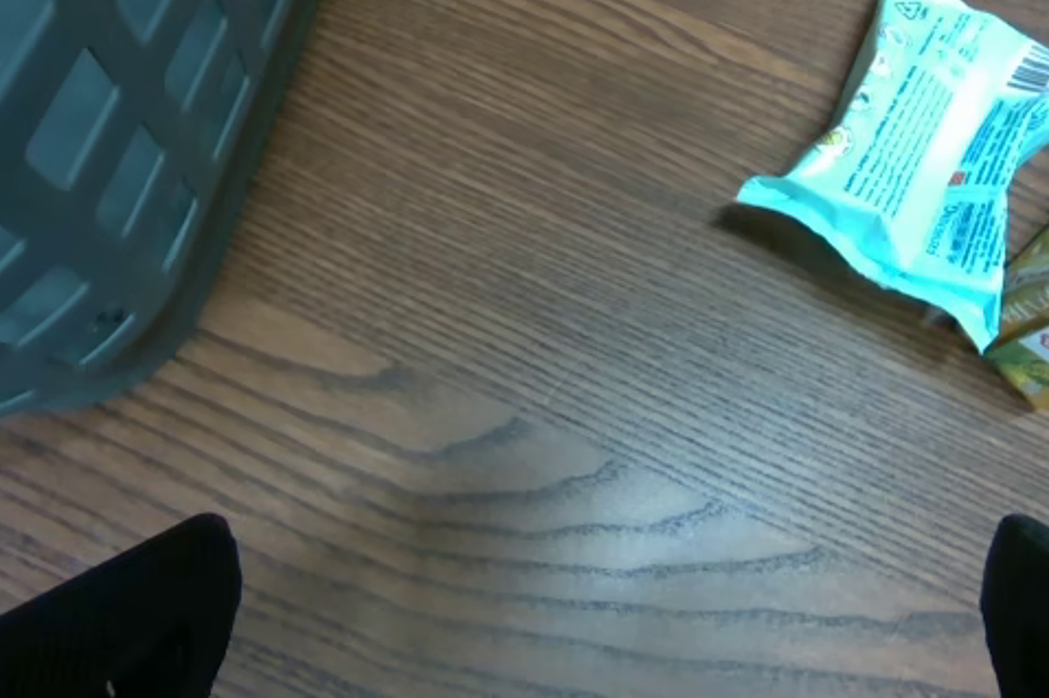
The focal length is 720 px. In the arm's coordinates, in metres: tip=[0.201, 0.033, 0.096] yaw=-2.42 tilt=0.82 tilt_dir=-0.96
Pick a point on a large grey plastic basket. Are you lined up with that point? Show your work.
Large grey plastic basket: at (102, 25)
Going straight down, the gripper lands at: (551, 564)
Offset right in the image ≈ -0.085 m
Offset up in the image ≈ 0.084 m
Image right, in the arm's axes = (cos(yaw), sin(yaw)) = (cos(-2.42), sin(-2.42)) = (-0.751, -0.661)
Image up, in the arm's axes = (-sin(yaw), cos(yaw)) = (0.661, -0.751)
Move = offset right × image right + offset up × image up = -0.085 × (-0.751, -0.661) + 0.084 × (0.661, -0.751) = (0.119, -0.007) m
Goal = tip + move = (0.201, 0.033) + (0.119, -0.007) = (0.320, 0.026) m
Distance to move = √(0.119² + (-0.007)²) = 0.119 m
Lined up (within 0.02 m)? 0.119 ≥ 0.02, so no
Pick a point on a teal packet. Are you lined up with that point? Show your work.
Teal packet: at (964, 95)
Going straight down, the gripper lands at: (551, 564)
Offset right in the image ≈ 0.129 m
Offset up in the image ≈ 0.144 m
Image right, in the arm's axes = (cos(yaw), sin(yaw)) = (cos(-2.42), sin(-2.42)) = (-0.751, -0.661)
Image up, in the arm's axes = (-sin(yaw), cos(yaw)) = (0.661, -0.751)
Move = offset right × image right + offset up × image up = 0.129 × (-0.751, -0.661) + 0.144 × (0.661, -0.751) = (-0.002, -0.193) m
Goal = tip + move = (0.201, 0.033) + (-0.002, -0.193) = (0.199, -0.160) m
Distance to move = √((-0.002)² + (-0.193)²) = 0.193 m
Lined up (within 0.02 m)? 0.193 ≥ 0.02, so no
